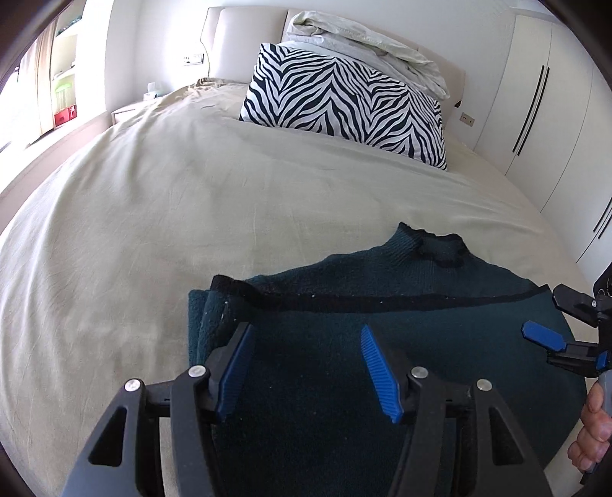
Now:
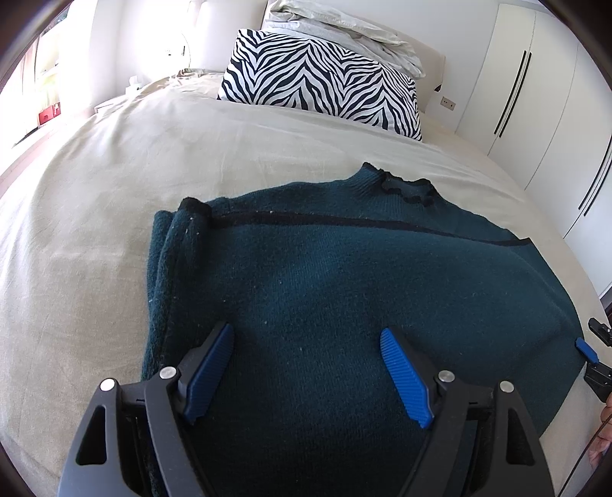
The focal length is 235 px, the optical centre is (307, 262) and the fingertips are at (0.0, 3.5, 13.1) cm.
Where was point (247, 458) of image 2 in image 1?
out of view
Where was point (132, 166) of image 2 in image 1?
[154, 210]
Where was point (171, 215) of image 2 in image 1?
[205, 296]
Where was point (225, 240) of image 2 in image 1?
[269, 325]
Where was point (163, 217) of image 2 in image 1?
[197, 298]
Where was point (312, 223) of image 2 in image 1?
[354, 311]
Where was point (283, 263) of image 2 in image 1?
[329, 352]
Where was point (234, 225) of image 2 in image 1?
[277, 310]
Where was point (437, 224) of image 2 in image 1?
[465, 287]
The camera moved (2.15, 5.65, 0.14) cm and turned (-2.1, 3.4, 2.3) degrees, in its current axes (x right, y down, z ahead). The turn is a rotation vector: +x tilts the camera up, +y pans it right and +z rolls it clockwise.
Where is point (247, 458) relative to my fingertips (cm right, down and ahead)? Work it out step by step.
Match in image 1: out of view, so can't triangulate
Depth by eye ~ 7.3 cm
Right of the camera ~ -2.6 cm
Down from the camera ~ 8.6 cm
From the fingertips = (right, down, depth) - fingertips = (-2.6, 8.6, 7.3) - (0.0, 3.5, 13.1) = (-2.6, 5.1, -5.8) cm
Would closing now pinch that exact spot? no
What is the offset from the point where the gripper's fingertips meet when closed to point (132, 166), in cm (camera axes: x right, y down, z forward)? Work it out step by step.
Match in image 1: (154, 210)
Lens distortion: too large to triangulate
Depth by eye ~ 19.4 cm
Right of the camera ~ -19.8 cm
Down from the camera ~ -11.0 cm
From the fingertips = (right, down, depth) - fingertips = (-19.8, -11.0, 19.4) - (0.0, 3.5, 13.1) = (-19.8, -14.5, 6.3) cm
Would closing now pinch that exact spot? no
